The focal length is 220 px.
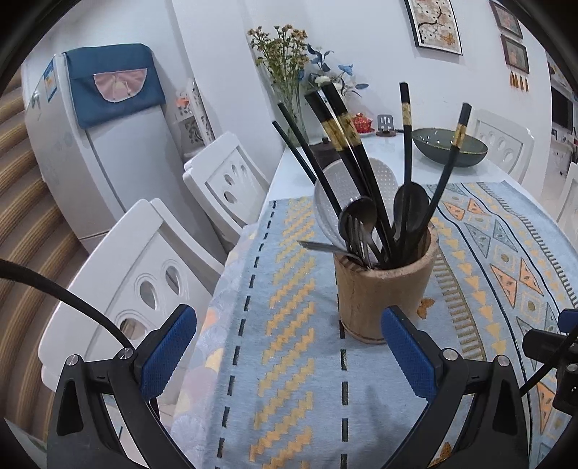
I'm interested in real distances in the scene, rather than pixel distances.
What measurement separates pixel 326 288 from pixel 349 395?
141 mm

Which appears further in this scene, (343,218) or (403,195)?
(403,195)

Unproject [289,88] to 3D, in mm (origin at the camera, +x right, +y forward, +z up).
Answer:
(12, 716, 603)

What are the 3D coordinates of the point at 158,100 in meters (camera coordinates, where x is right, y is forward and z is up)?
(-0.614, 0.762, 0.678)

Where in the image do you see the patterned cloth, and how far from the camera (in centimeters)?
[296,361], 21.4 centimeters

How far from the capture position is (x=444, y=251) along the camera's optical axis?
277mm

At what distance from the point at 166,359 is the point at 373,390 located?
19.4 cm

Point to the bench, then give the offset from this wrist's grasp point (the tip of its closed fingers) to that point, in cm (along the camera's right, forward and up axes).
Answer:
(394,152), offset (36.2, 50.5, 33.6)

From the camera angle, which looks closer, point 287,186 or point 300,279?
point 300,279

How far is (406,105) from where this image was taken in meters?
0.136

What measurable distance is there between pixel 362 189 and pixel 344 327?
167mm

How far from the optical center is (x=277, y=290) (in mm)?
292

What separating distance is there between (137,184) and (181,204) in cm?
29.9

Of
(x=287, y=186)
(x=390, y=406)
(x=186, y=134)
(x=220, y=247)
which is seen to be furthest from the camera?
(x=220, y=247)

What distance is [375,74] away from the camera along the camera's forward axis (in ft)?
2.226

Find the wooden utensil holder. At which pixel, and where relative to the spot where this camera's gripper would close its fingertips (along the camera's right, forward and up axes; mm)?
(379, 292), offset (69, 19, -3)

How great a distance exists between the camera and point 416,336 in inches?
2.93

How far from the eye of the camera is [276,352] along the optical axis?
0.225 m

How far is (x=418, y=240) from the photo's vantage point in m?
0.169

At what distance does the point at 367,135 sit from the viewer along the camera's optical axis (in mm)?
814
